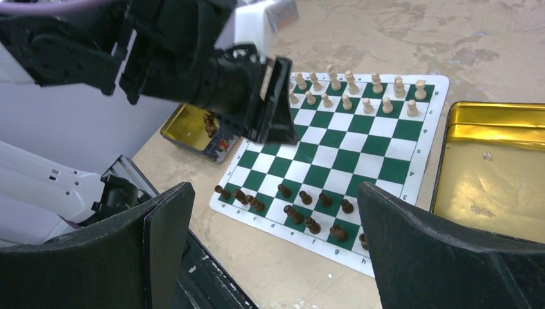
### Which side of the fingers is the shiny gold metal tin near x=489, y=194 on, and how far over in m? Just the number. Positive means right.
0.260

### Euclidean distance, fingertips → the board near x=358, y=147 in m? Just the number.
0.328

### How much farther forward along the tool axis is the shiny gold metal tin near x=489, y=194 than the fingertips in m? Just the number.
0.094

